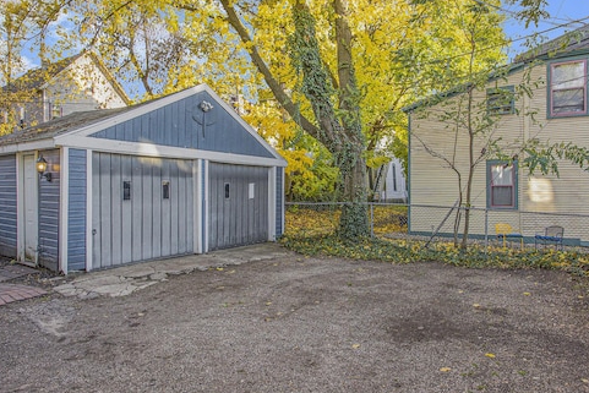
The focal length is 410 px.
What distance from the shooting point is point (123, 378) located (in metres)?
3.06

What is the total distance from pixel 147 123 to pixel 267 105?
7.38 m

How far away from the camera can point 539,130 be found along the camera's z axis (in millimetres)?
10505

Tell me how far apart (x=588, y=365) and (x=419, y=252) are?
16.6 feet

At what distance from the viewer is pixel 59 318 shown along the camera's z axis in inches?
179

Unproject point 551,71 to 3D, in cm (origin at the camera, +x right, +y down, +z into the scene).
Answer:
(664, -322, 1037)

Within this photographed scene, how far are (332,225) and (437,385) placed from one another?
34.1ft

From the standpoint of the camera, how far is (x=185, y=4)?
33.5 ft

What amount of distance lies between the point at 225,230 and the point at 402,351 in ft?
20.8

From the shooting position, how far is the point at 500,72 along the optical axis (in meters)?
7.77

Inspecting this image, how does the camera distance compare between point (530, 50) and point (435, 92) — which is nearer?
point (530, 50)

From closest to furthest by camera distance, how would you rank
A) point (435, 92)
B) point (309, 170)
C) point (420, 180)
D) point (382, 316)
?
point (382, 316) → point (435, 92) → point (420, 180) → point (309, 170)

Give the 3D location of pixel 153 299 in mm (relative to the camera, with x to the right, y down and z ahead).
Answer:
(-1827, 1335, 5347)

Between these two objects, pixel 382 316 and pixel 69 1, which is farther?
pixel 69 1

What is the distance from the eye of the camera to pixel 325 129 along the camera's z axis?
33.5 ft

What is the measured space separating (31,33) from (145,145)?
6.15m

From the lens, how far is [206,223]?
28.6ft

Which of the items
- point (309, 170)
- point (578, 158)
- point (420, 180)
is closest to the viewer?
point (578, 158)

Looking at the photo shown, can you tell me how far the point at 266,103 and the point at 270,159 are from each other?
481 cm

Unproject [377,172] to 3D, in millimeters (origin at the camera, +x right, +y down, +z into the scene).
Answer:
(5586, -1643, 27197)

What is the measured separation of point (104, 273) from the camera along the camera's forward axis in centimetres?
667

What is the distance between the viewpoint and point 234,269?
282 inches

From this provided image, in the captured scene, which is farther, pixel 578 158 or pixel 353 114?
pixel 353 114
